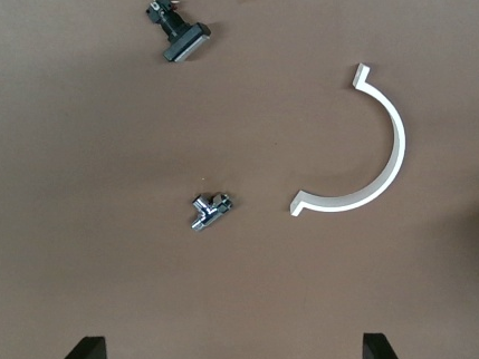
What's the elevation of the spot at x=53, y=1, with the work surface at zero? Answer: About 0 mm
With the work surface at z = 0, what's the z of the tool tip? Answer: About 366 mm
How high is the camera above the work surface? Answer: About 493 mm
